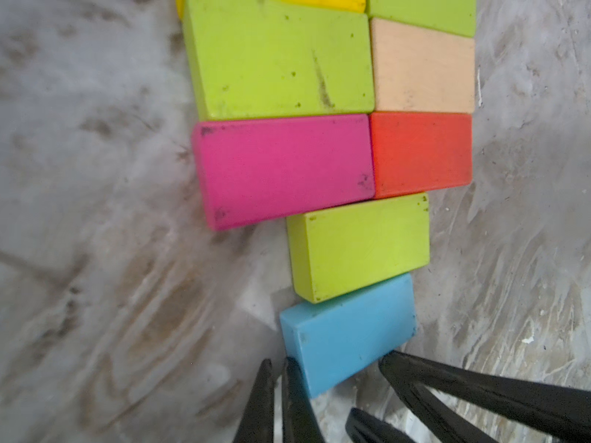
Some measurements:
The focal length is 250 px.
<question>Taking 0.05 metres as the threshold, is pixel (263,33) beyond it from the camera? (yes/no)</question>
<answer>Yes</answer>
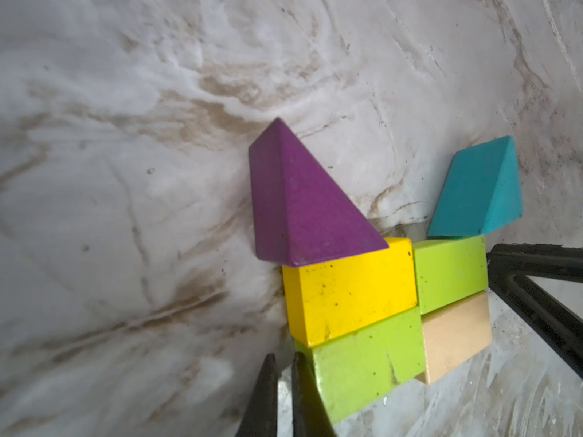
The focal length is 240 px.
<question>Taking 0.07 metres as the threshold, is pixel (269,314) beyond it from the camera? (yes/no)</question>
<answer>Yes</answer>
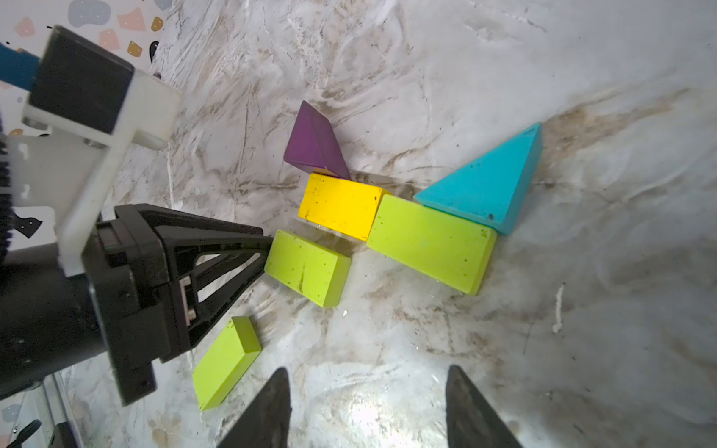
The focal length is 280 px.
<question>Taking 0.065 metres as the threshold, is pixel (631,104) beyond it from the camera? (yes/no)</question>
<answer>Yes</answer>
